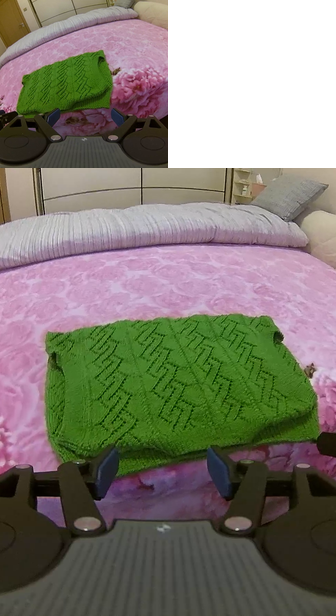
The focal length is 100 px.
<question>Which is farther from the spot the photo was taken from, the spot at (66, 126) or the spot at (50, 20)?</question>
<answer>The spot at (50, 20).</answer>
<question>Which is farther from the spot the photo was taken from, the spot at (59, 75) or the spot at (17, 78)?</question>
<answer>The spot at (17, 78).</answer>
<question>Which is farther from the spot the photo was taken from, the spot at (102, 63) or the spot at (153, 71)?</question>
<answer>The spot at (102, 63).</answer>
